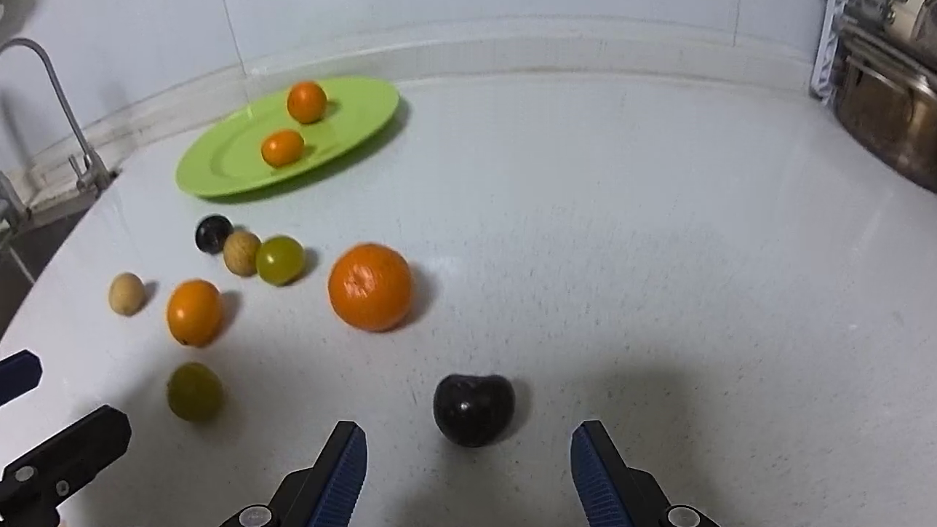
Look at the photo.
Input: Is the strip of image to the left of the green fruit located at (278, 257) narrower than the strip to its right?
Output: yes
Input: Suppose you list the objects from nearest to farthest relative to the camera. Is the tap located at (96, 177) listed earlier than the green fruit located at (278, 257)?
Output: no
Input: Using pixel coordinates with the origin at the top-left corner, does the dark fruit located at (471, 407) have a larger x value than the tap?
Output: yes
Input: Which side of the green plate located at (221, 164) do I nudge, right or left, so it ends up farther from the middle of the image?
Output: right
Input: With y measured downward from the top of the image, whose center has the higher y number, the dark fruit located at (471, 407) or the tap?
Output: the dark fruit
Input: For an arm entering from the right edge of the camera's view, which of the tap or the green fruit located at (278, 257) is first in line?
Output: the green fruit
